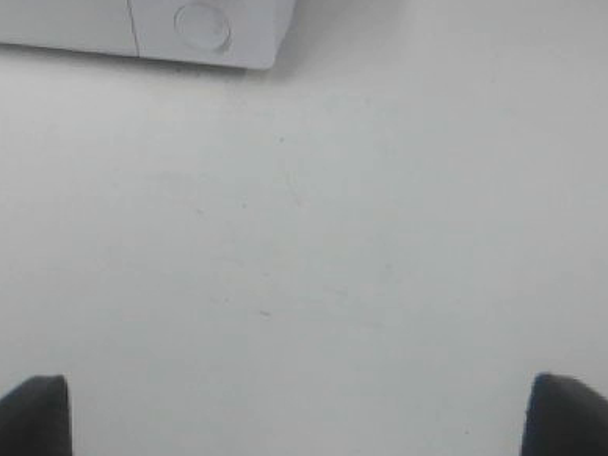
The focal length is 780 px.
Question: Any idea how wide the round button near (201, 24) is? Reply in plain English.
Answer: I'd estimate 0.035 m.

